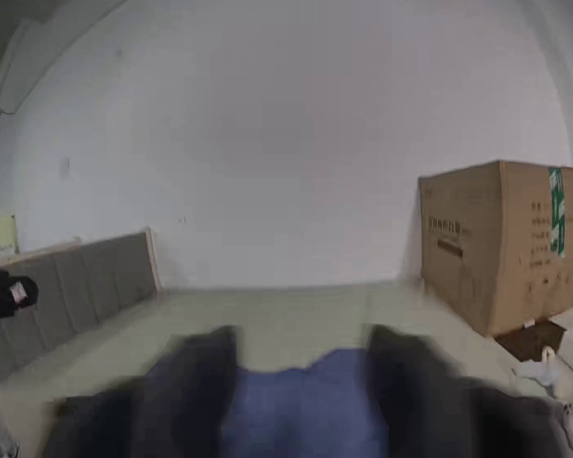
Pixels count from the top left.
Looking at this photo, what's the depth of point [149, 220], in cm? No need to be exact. around 127 centimetres
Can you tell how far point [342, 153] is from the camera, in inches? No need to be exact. around 41 inches
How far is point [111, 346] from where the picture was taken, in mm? around 598 millimetres
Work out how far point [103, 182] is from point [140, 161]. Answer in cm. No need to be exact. around 42 centimetres
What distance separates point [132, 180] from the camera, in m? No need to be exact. around 1.26 metres
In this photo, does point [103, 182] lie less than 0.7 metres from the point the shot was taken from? no
